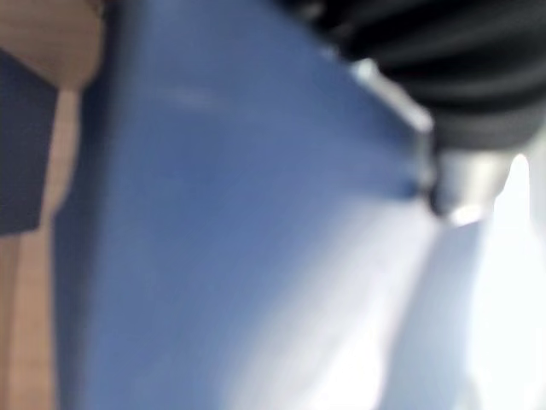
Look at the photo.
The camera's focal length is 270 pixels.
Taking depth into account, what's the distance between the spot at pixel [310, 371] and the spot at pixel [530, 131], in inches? 4.8 inches
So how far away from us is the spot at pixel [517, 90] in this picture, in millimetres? 84 millimetres
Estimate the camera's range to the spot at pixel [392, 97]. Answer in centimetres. 10.1 centimetres
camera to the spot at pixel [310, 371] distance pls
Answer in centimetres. 9.2 centimetres
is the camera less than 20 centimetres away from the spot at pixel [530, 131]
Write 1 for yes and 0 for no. 1
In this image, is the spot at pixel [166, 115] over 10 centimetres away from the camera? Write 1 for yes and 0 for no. 0
